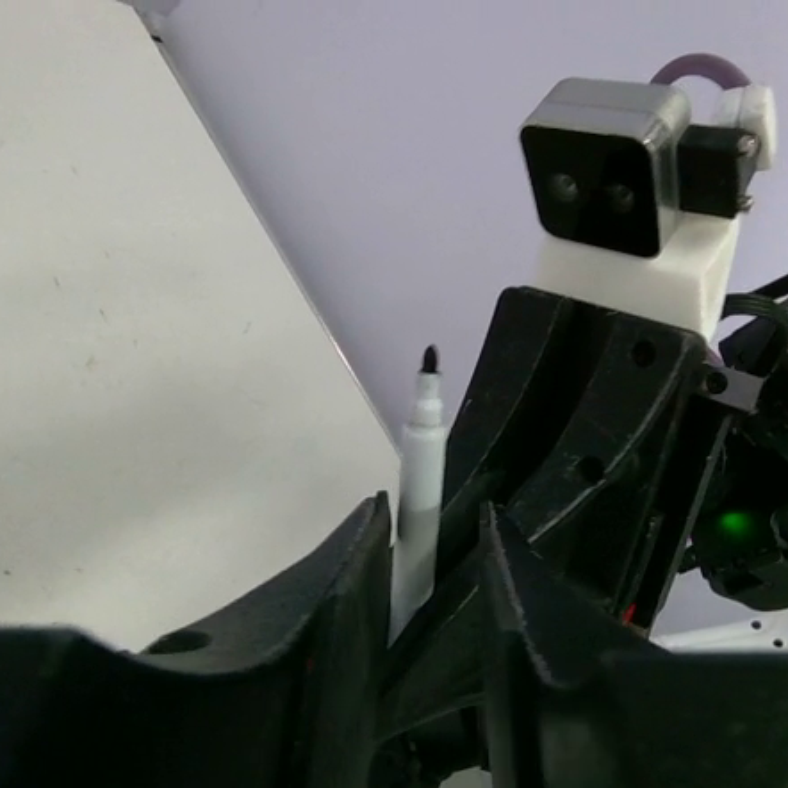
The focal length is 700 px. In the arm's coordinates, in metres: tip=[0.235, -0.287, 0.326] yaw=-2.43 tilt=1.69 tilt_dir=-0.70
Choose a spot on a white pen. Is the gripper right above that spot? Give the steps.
White pen: pixel (423, 435)
Spot straight below the gripper: (434, 515)
Offset right in the image ≈ -0.017 m
Offset up in the image ≈ 0.004 m
Image right, in the arm's axes = (cos(yaw), sin(yaw)) = (cos(-2.43), sin(-2.43)) = (-0.757, -0.653)
Image up, in the arm's axes = (-sin(yaw), cos(yaw)) = (0.653, -0.757)
Move = offset right · image right + offset up · image up = -0.017 · (-0.757, -0.653) + 0.004 · (0.653, -0.757) = (0.015, 0.008) m
Target = tip + move = (0.235, -0.287) + (0.015, 0.008) = (0.250, -0.279) m
Distance to move = √(0.015² + 0.008²) = 0.017 m
Lined up (within 0.02 m)? 0.017 < 0.02, so yes
